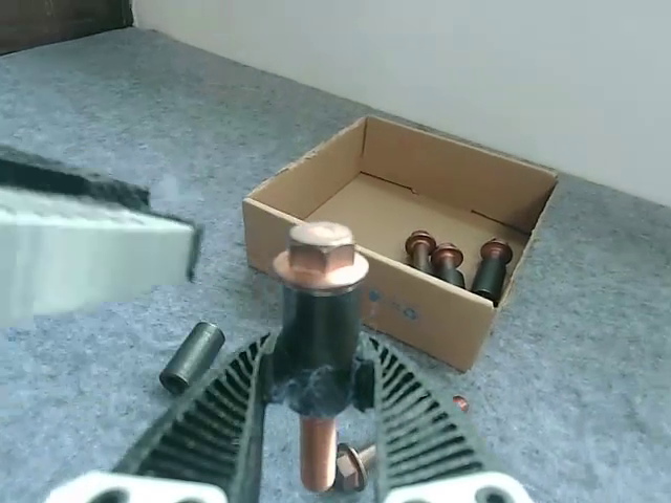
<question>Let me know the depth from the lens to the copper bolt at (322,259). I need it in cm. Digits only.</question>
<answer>9.5</answer>
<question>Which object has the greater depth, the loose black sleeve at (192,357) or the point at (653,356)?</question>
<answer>point at (653,356)</answer>
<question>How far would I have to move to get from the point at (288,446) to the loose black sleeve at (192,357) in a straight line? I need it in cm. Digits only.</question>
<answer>6.4</answer>
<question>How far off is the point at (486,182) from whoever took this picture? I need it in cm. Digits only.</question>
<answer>35.0</answer>
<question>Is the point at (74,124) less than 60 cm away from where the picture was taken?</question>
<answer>yes</answer>
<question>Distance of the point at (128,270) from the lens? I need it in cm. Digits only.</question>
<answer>10.3</answer>
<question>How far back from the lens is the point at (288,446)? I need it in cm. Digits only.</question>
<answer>21.7</answer>
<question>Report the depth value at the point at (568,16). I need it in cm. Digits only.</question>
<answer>37.9</answer>
